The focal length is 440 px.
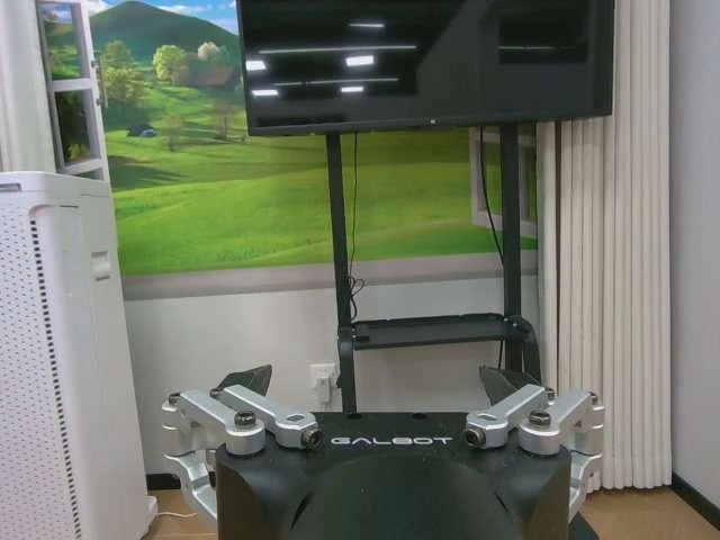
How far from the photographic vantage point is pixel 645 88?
4.035 ft

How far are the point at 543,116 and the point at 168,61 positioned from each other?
1134 mm

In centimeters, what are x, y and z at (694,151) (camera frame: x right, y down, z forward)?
(94.5, -33.6, 120.2)

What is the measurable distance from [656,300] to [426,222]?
0.719 m

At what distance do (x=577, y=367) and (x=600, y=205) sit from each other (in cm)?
48.7

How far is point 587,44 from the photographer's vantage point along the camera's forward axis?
1128mm

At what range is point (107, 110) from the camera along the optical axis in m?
1.395

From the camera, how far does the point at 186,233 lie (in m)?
1.441

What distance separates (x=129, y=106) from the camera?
4.569ft

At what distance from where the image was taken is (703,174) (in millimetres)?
1179

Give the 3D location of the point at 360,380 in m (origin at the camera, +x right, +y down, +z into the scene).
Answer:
(0.028, 0.367, 1.499)

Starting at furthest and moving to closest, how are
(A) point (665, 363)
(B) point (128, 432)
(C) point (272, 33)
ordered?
(A) point (665, 363)
(B) point (128, 432)
(C) point (272, 33)

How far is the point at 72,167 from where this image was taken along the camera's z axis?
1418 mm

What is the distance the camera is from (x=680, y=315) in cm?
130.0

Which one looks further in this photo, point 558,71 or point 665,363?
point 665,363

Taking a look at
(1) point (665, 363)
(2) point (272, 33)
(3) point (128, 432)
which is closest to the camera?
(2) point (272, 33)

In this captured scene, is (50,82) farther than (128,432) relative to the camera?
Yes

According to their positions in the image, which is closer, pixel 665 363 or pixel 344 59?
pixel 344 59

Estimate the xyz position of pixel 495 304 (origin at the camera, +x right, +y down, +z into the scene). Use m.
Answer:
(0.475, 0.104, 1.459)

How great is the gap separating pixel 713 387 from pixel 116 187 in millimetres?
1867

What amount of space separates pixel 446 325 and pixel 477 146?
575 mm

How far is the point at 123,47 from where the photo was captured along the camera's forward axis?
1.371m

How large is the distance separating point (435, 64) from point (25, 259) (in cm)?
106.1
